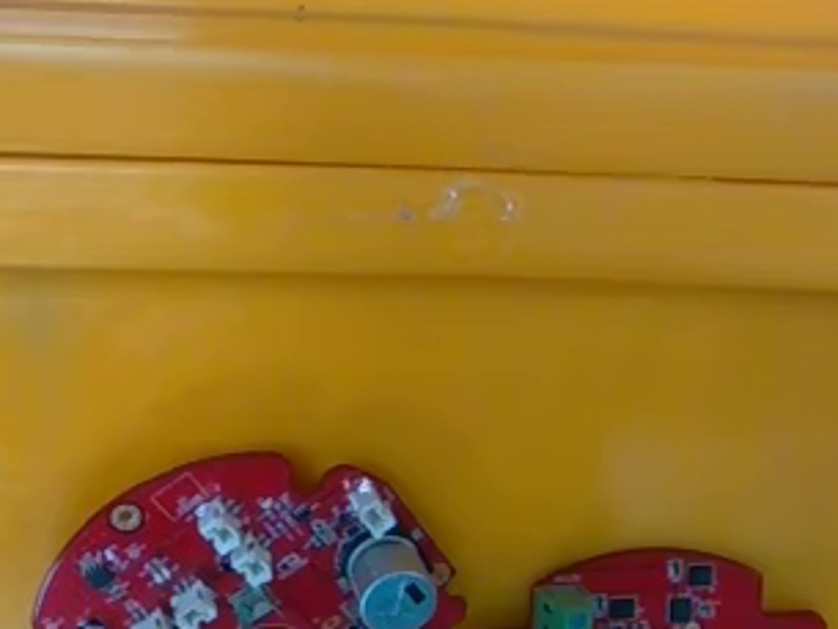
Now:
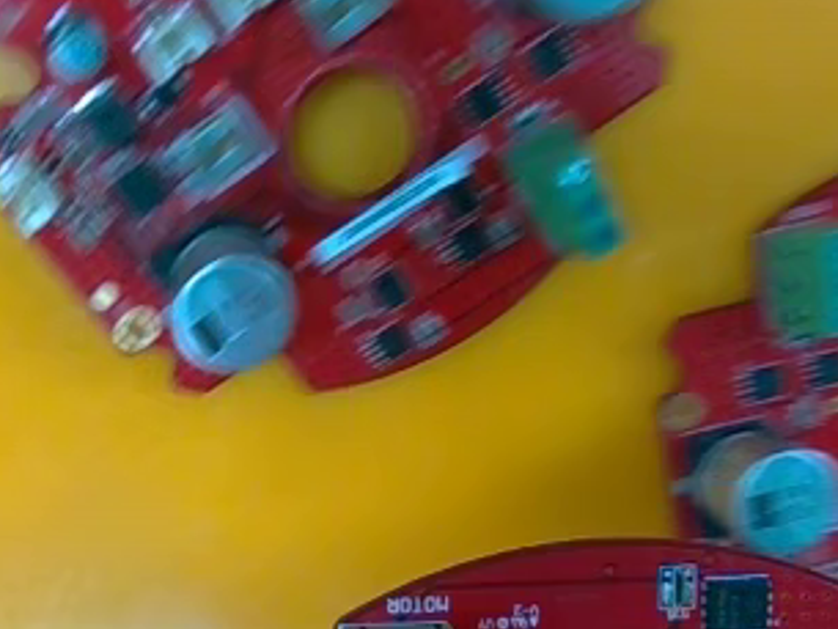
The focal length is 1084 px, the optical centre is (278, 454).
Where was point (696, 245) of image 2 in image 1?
[494, 587]
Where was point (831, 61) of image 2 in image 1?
[596, 490]
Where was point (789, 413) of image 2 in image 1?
out of view
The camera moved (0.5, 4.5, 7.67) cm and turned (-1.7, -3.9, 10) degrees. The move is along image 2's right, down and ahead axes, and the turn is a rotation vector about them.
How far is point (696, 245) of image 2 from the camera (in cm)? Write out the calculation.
Same point in image 1: (494, 587)
Lens distortion: small
Corrected for the turn = (494, 587) rotated by (1.7, 3.9, -10) degrees = (588, 510)
Parallax in y = 510 - 245 = 265 px
Pixels from centre = 510 - 454 = 56 px
Depth = (focal length · move down - pixels from centre · move ahead) / parallax = (1084 · 4.5 - 56 · 7.67) / 265 = (4878 - 429.52) / 265 = 4448.48 / 265 = 16.8 cm
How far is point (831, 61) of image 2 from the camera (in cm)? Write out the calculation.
Same point in image 1: (596, 490)
Lens distortion: small
Corrected for the turn = (596, 490) rotated by (1.7, 3.9, -10) degrees = (676, 395)
Parallax in y = 395 - 61 = 334 px
Pixels from centre = 395 - 454 = -59 px
Depth = (focal length · move down - pixels from centre · move ahead) / parallax = (1084 · 4.5 - (-59) · 7.67) / 334 = (4878 - (-452.53)) / 334 = 5330.53 / 334 = 16.0 cm
